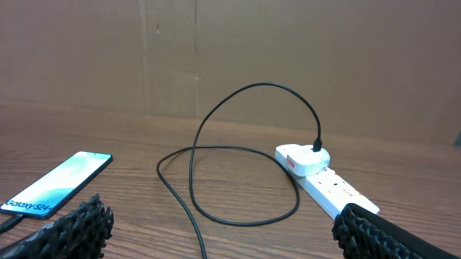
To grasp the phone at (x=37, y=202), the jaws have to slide left.
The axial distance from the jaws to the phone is 18 cm.
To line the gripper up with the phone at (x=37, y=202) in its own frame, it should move 28 cm to the left and 16 cm down.
